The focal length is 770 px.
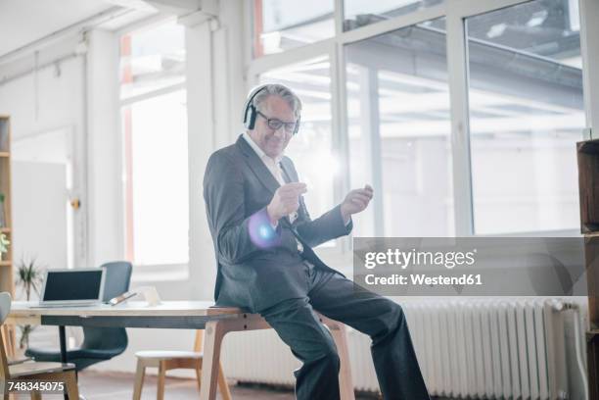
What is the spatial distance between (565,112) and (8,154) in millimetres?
3831

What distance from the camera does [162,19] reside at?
614 centimetres

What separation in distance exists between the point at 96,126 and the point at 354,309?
442cm

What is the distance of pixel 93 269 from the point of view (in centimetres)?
391

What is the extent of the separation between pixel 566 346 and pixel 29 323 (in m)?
2.54

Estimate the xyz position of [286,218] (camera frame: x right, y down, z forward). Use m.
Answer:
(-0.05, 0.06, 2.73)

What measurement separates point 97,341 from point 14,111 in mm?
4047

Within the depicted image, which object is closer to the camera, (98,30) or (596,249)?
(596,249)

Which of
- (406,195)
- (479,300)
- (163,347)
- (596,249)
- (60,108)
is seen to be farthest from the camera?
(406,195)

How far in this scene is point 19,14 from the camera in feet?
20.2

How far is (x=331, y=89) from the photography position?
5.00m

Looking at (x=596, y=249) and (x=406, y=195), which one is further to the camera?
(x=406, y=195)

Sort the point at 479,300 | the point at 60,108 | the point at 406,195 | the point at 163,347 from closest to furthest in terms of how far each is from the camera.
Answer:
the point at 479,300, the point at 163,347, the point at 60,108, the point at 406,195

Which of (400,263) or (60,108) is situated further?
(60,108)

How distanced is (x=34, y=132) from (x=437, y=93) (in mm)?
3890

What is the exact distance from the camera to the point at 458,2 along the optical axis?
4.27 metres

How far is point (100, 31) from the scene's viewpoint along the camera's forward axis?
6574mm

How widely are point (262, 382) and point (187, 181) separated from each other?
178cm

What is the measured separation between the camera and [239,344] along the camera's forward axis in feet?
16.9

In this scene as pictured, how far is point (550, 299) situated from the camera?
12.4 feet

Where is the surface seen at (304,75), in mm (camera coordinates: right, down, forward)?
(37, -860, 5273)

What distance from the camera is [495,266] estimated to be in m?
4.05

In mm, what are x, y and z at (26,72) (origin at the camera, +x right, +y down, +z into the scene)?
(-2655, -1244, 7457)
